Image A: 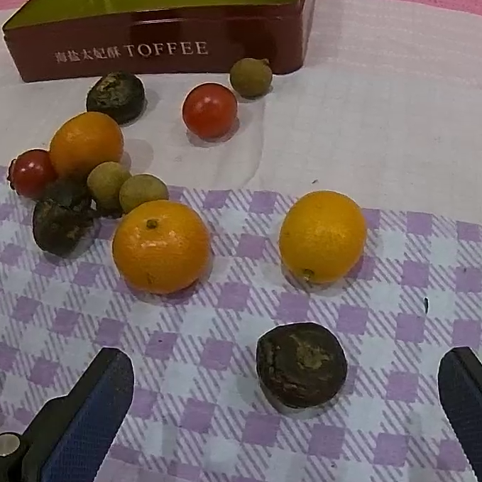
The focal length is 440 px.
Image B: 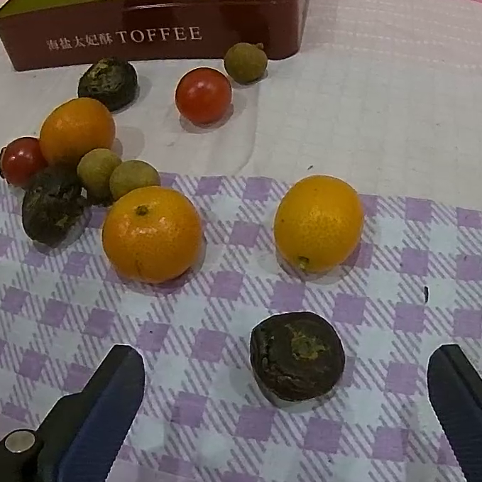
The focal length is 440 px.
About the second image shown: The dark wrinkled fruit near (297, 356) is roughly 33mm across.
